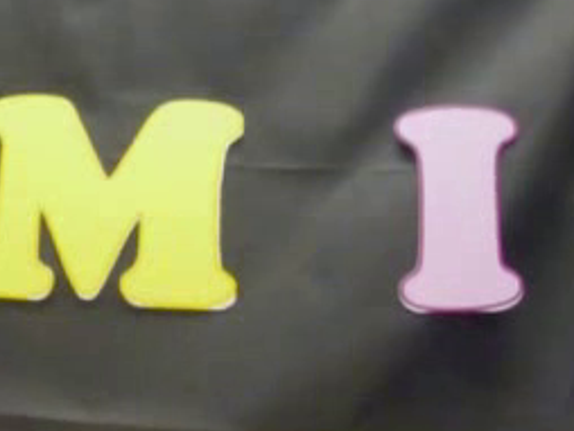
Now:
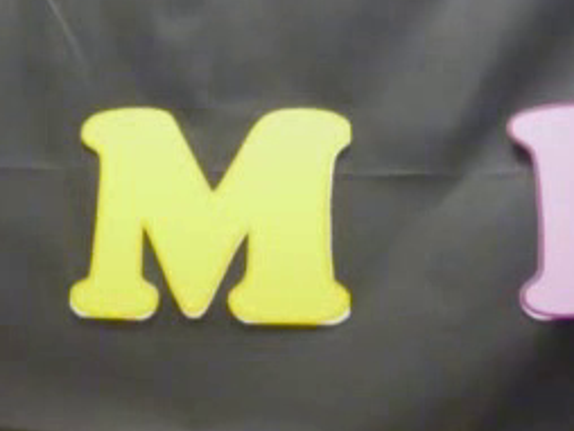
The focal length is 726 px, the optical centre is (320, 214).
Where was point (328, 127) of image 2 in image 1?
[222, 119]
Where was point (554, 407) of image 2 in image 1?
[433, 396]
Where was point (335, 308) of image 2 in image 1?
[221, 294]
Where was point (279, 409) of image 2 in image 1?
[164, 390]
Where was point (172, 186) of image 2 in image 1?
[70, 172]
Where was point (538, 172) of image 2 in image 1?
[422, 171]
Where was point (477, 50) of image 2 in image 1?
[372, 50]
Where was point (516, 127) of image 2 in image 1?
[403, 126]
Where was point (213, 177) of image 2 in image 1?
[109, 164]
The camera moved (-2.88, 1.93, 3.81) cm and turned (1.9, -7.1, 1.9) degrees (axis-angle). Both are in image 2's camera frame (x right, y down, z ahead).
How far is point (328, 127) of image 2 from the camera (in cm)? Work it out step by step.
Same point in image 1: (222, 119)
Lens distortion: too large to triangulate
Depth by eye ≈ 95.3 cm
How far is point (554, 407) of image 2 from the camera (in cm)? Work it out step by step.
Same point in image 1: (433, 396)
Lens distortion: too large to triangulate
Depth by eye ≈ 86.5 cm
